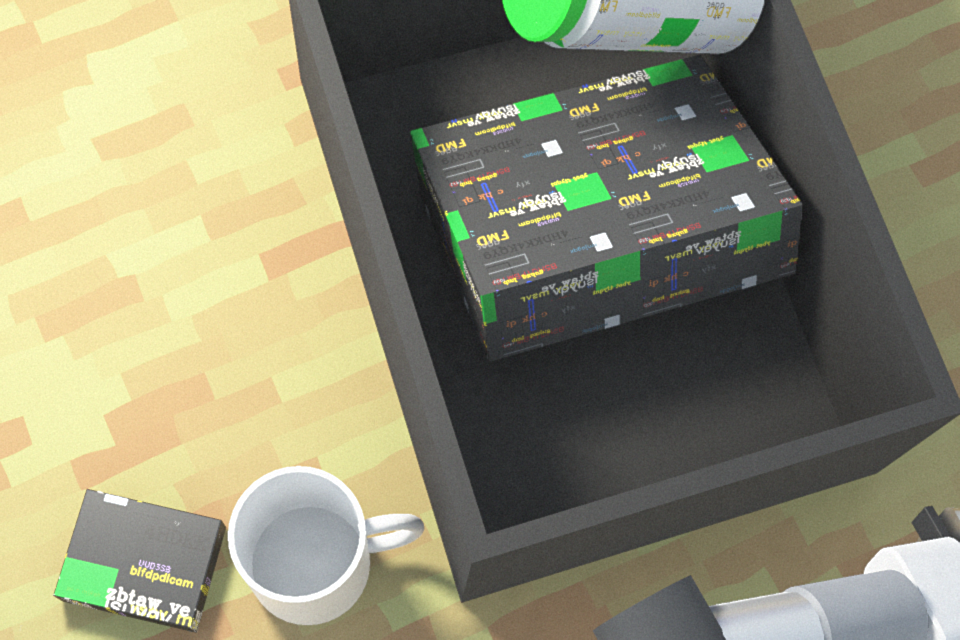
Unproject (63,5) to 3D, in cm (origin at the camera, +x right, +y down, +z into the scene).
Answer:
(-31.0, -23.4, 110.7)

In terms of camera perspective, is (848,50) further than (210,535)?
Yes

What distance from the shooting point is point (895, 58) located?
1.126 meters

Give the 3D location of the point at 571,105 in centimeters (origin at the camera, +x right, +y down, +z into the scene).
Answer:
(6.3, -14.8, 102.6)

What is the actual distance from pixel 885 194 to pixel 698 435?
0.772 feet

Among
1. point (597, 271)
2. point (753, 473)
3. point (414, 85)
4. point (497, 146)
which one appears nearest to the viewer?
point (753, 473)

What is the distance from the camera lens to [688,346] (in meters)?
1.043

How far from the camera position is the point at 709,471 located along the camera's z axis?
33.24 inches

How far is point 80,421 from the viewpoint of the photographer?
100.9cm

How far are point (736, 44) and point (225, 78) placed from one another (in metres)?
0.378

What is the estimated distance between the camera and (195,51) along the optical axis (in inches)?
43.31

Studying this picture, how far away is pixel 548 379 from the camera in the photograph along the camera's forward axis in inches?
40.59

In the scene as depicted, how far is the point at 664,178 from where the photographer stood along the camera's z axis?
38.14 inches

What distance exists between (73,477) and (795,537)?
48.8cm

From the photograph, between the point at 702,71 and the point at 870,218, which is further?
the point at 702,71

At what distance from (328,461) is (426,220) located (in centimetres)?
18.7

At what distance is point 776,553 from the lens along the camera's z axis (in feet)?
3.292
